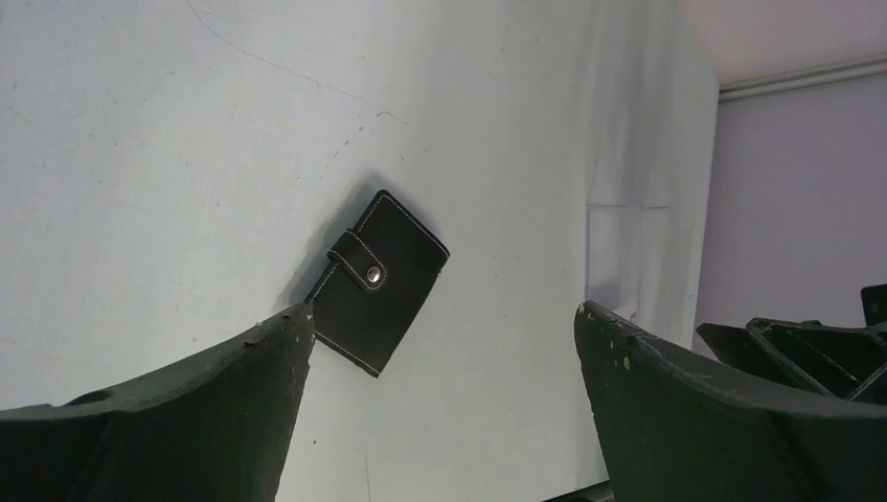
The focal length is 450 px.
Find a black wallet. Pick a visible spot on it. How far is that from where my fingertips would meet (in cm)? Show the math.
Where the fingertips would meet: pixel (441, 309), depth: about 14.9 cm
Black wallet: pixel (386, 255), depth: about 29.8 cm
Ahead = object depth - fingertip depth = 29.8 - 14.9 = 14.9 cm
Right of the fingertips: about -3.8 cm
Down from the fingertips: about -1.6 cm
Distance = sqrt(ahead^2 + right^2 + down^2) = sqrt(14.9^2 + (-3.8)^2 + (-1.6)^2) = 15.5 cm
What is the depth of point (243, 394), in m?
0.096
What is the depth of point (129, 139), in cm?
20.9
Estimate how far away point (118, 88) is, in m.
0.205
